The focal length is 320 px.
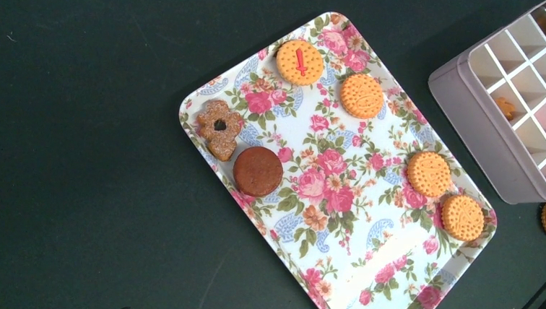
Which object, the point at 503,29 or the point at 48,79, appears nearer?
the point at 48,79

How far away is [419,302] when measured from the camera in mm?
302

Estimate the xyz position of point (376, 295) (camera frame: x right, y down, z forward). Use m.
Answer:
(0.099, 0.134, 0.297)

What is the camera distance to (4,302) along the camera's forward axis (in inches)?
9.04

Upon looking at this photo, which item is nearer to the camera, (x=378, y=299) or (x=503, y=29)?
(x=378, y=299)

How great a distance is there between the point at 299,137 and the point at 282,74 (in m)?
0.064

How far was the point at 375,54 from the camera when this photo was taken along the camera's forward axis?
1.103ft

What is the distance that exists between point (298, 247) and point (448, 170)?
0.182m

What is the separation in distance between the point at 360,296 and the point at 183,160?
0.677 feet

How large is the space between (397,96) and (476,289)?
0.221m

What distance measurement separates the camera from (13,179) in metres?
0.246

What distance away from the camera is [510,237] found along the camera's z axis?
352 mm

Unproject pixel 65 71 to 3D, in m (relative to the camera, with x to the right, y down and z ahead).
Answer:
(-0.181, -0.073, 0.271)

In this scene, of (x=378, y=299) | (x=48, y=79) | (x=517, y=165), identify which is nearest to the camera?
(x=48, y=79)

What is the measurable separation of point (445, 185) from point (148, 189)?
0.294 m

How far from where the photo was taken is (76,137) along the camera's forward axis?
263 millimetres

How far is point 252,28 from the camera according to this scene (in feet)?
1.063

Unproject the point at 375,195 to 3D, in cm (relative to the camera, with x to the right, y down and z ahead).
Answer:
(10.4, 4.1, 31.7)

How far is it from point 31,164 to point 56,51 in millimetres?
101

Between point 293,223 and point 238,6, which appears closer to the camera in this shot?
point 293,223

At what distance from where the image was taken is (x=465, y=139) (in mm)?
357

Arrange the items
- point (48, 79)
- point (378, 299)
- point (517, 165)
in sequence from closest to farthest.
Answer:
point (48, 79) → point (378, 299) → point (517, 165)

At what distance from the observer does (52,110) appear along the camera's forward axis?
0.262 metres
